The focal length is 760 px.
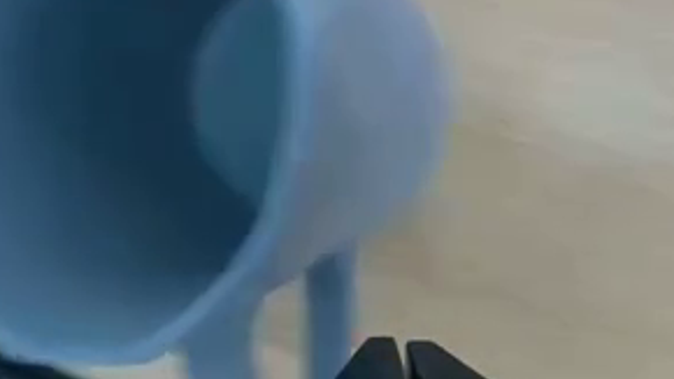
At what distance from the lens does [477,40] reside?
0.18 metres

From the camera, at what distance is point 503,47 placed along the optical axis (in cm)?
18.3

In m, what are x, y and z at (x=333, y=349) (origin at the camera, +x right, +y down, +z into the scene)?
(-0.001, 0.044, 0.205)

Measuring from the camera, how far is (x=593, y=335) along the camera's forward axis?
17.9cm

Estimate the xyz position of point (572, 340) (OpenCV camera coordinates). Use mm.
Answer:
(57, 37, 181)

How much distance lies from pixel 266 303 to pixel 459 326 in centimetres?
5.4

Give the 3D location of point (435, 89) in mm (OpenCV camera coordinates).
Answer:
(24, -24, 189)

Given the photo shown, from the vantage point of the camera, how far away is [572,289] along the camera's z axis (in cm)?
18.0

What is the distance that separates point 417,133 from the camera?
0.19 metres

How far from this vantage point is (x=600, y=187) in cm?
17.6

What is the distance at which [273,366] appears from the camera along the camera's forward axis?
213mm

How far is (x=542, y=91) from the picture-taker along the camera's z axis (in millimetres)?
180

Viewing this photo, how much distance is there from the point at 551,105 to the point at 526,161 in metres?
0.01

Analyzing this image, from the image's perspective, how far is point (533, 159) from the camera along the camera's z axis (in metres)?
0.18

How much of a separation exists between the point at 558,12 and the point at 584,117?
25 millimetres
